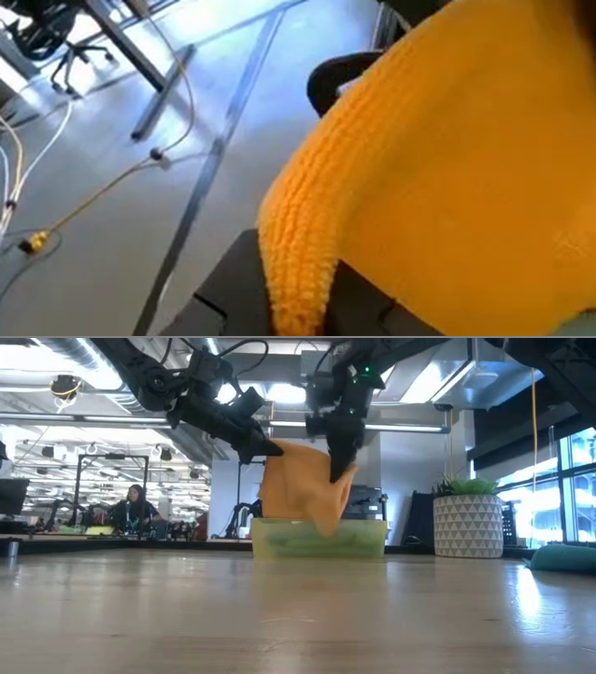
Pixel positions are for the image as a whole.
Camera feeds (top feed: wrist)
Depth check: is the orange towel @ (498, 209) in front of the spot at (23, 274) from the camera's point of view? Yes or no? yes
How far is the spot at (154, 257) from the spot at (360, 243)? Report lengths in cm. Around 212.2 cm, point to point.
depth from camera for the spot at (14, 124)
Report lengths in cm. Depth: 438.3 cm.
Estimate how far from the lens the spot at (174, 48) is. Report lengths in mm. Approximately 3591 mm.
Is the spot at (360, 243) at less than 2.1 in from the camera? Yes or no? no
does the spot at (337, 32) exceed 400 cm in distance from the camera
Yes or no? no
